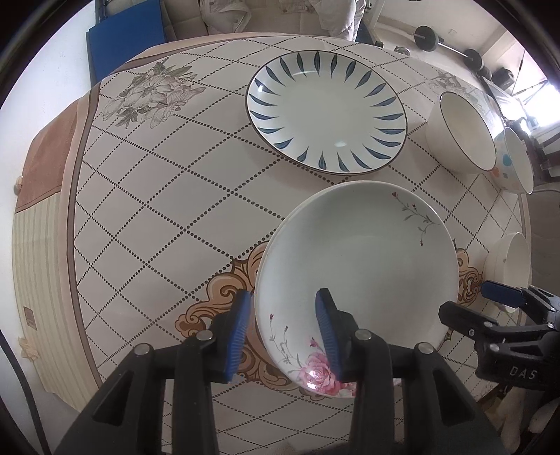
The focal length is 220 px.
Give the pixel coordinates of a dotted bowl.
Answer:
(515,161)

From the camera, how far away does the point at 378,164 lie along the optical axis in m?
0.189

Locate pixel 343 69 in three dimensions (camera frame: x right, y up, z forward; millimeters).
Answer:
(81, 220, 207)

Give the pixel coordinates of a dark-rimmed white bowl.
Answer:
[459,133]

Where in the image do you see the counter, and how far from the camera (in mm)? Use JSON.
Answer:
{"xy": [158, 210], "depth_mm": 210}

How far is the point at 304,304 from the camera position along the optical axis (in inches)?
7.57

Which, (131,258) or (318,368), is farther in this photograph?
(131,258)

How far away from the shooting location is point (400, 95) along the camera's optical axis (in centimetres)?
22.3

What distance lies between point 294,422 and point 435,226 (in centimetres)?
27.9

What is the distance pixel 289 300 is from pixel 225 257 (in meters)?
0.077

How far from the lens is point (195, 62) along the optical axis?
22.3 centimetres

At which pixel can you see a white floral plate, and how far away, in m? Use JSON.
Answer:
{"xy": [361, 266], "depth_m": 0.201}

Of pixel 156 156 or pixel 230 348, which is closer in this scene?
pixel 230 348

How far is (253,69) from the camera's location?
22.2 centimetres

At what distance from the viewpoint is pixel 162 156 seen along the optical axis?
0.214 m

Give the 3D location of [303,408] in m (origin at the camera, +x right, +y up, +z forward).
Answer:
(0.027, -0.206, 0.198)

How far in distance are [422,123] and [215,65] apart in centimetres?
30.5

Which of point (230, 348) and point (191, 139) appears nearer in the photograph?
point (230, 348)

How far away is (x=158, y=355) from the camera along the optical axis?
0.065 metres

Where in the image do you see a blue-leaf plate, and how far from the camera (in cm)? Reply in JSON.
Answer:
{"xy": [327, 112], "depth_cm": 21.8}

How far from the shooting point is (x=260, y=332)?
162mm

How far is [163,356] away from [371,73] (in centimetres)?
32.9
